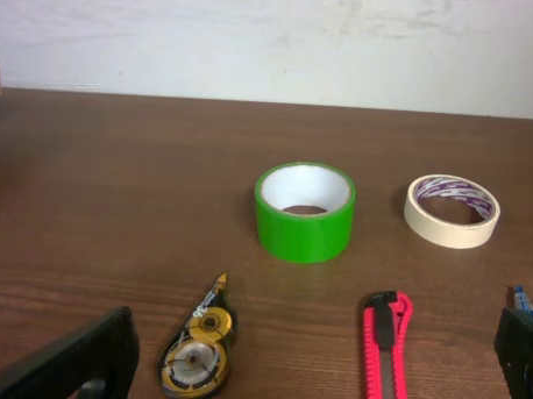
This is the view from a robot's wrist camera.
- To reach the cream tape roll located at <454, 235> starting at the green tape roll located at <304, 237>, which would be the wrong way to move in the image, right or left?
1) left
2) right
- 1
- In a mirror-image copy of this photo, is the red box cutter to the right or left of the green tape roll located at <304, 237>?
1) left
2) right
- 1
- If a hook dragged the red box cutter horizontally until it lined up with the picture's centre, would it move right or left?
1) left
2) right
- 1
